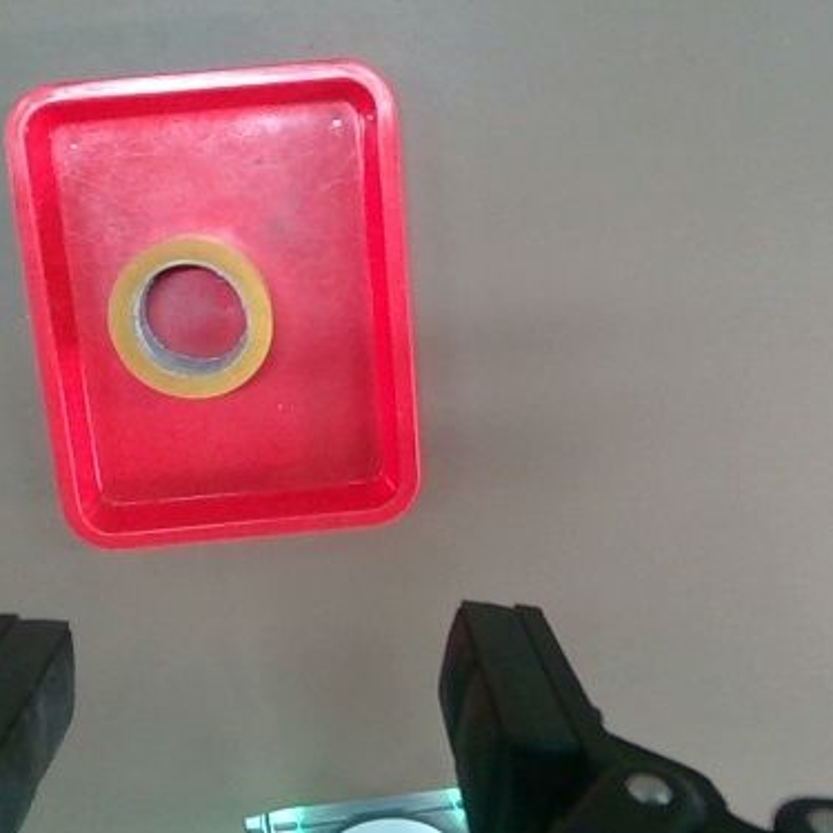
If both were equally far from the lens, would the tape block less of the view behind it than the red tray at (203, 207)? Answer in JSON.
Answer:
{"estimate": "yes"}
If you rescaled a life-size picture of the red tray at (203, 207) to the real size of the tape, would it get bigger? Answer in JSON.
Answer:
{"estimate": "no"}
